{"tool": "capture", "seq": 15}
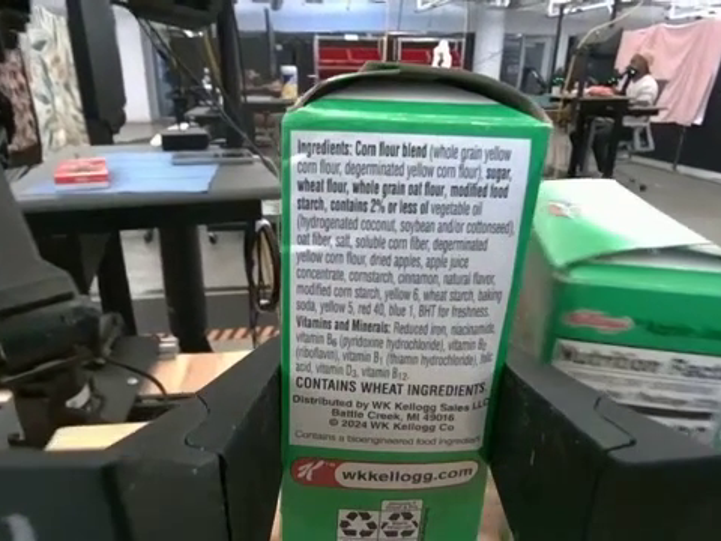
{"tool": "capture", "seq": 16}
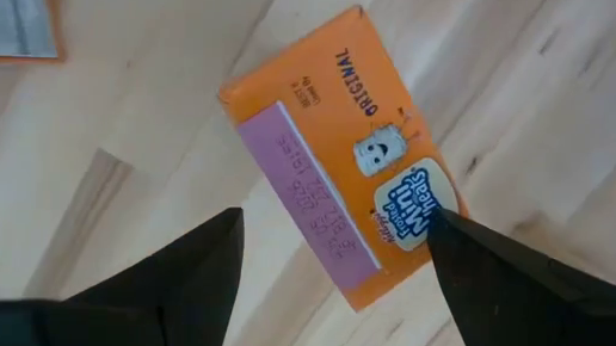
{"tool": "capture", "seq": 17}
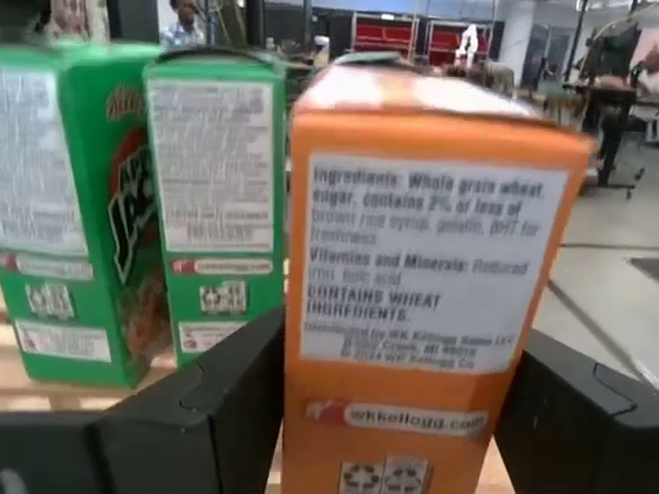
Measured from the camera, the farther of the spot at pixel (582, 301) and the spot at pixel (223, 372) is the spot at pixel (582, 301).
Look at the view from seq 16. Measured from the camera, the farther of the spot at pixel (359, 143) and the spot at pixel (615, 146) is the spot at pixel (615, 146).
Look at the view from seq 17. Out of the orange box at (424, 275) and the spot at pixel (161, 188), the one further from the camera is the spot at pixel (161, 188).
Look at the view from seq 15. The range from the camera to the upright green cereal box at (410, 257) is 0.08 m.
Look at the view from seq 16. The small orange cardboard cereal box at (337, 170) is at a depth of 0.10 m.
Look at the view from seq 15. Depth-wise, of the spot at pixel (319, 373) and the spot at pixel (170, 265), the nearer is the spot at pixel (319, 373).
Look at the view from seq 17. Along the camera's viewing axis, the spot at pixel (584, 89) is 3.55 m out.
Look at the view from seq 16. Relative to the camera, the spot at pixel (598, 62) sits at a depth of 0.21 m.
